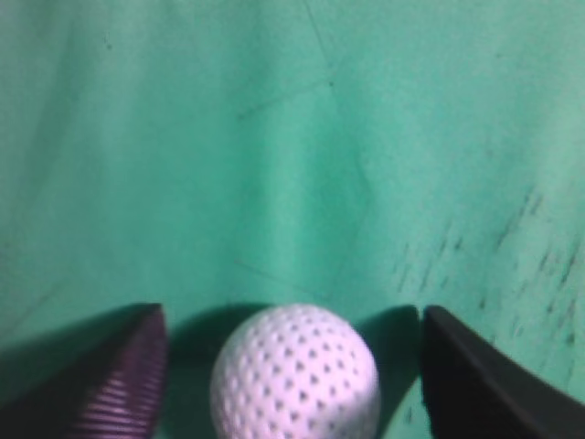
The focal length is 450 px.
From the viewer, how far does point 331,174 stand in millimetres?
132

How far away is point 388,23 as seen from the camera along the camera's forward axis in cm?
13.2

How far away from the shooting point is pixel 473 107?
13.3cm

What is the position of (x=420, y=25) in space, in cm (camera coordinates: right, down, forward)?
(3.7, -5.2, 13.3)

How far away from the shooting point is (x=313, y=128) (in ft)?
0.43

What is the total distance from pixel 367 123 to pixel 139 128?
0.07 metres

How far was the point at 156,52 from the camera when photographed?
0.13m

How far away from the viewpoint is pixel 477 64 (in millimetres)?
133

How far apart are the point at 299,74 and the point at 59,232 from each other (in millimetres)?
83

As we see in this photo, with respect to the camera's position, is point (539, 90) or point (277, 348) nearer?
point (277, 348)

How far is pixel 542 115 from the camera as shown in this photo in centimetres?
13.3

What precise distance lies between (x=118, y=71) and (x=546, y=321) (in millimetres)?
145

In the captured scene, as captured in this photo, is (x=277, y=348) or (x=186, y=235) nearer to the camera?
(x=277, y=348)

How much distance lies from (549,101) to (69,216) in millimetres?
144

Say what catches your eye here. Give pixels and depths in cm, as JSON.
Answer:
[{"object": "dimpled white ball", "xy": [294, 373], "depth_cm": 9.6}]

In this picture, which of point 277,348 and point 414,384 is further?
point 414,384

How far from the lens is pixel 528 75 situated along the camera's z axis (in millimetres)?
133

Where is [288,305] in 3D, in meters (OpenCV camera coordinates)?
(-0.001, 0.025, 0.109)
